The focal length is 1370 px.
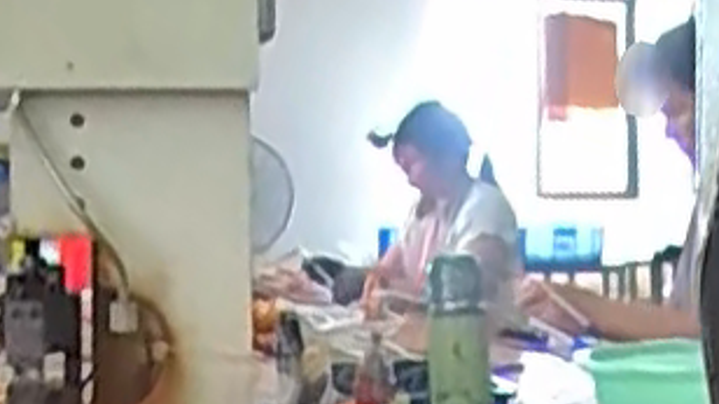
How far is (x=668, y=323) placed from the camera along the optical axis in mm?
2181

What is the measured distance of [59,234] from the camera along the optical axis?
144.8cm

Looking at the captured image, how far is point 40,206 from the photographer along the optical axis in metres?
1.446

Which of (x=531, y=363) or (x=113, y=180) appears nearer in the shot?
(x=113, y=180)

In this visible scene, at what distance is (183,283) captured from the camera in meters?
1.466

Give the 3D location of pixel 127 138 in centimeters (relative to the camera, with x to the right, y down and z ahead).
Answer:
(-24.0, -6.6, 142.8)

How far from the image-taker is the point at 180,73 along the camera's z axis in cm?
141.9

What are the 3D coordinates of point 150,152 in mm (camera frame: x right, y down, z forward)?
(-216, -51, 1426)

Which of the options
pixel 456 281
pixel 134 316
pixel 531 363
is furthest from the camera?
pixel 531 363

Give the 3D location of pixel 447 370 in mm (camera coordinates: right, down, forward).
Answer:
(101, 194, 1584)

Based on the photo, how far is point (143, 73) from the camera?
1422mm

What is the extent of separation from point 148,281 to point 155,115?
185 mm

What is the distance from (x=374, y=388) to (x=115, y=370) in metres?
0.350

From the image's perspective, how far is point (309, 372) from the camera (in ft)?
5.881

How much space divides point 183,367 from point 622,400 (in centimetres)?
59.3

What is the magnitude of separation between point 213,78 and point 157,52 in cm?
6.5

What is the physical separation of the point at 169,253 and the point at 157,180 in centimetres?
8.1

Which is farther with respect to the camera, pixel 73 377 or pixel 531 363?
pixel 531 363

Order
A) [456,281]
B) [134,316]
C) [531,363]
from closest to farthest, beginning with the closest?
1. [134,316]
2. [456,281]
3. [531,363]

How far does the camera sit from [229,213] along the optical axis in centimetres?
144.5

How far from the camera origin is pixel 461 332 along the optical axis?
159.1 centimetres

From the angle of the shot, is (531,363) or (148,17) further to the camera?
(531,363)

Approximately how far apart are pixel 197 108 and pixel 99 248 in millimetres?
177
